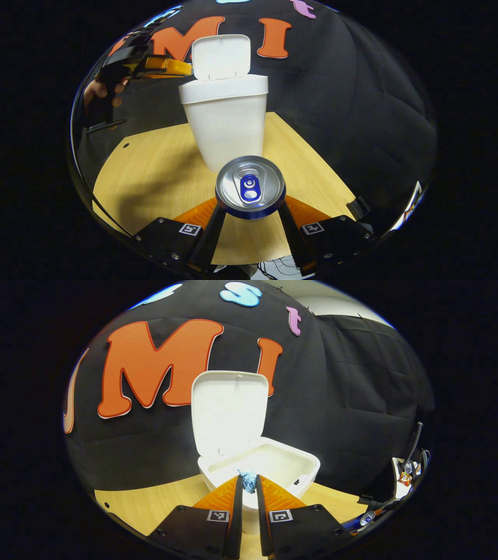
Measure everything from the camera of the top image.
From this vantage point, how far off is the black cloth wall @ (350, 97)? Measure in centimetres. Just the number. 45.3
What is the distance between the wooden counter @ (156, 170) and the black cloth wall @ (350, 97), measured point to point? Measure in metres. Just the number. 0.956
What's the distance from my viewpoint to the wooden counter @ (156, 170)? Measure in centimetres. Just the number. 33.8
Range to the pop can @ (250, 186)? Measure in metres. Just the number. 0.095
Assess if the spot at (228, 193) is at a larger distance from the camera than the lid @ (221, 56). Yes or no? no
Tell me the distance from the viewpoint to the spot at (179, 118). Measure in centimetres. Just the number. 66.3
